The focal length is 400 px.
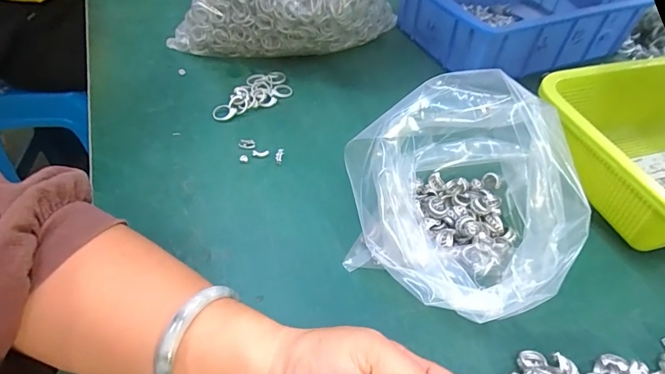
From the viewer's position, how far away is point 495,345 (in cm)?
28.5

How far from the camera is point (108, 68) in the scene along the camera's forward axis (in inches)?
19.74

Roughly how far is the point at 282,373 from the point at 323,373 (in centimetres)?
2.4

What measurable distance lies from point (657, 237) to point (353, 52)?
40.0 centimetres

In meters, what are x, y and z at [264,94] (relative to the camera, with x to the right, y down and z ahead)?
(-0.078, -0.107, 0.460)

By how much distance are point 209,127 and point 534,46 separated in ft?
1.31

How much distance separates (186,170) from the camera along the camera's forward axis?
38.3 cm

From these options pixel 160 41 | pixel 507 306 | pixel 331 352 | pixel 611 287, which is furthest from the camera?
pixel 160 41

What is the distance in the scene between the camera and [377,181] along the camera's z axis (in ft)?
0.91

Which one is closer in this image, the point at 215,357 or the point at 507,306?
the point at 215,357

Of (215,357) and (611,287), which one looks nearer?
(215,357)

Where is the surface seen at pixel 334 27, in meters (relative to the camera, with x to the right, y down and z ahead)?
(0.002, -0.182, 0.456)

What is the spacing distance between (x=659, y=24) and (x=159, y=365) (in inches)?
29.79

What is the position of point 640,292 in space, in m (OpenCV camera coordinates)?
(0.246, 0.084, 0.319)

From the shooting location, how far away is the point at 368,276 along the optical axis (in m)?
0.32

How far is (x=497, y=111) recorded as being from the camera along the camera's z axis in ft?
0.89

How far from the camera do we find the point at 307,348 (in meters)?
0.20

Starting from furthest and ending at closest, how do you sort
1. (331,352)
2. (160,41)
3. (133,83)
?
(160,41) → (133,83) → (331,352)

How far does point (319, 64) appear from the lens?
523 mm

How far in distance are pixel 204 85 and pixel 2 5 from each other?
20.83 inches

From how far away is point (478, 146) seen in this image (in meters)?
0.34

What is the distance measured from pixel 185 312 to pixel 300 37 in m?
0.34

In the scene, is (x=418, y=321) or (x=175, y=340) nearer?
(x=175, y=340)
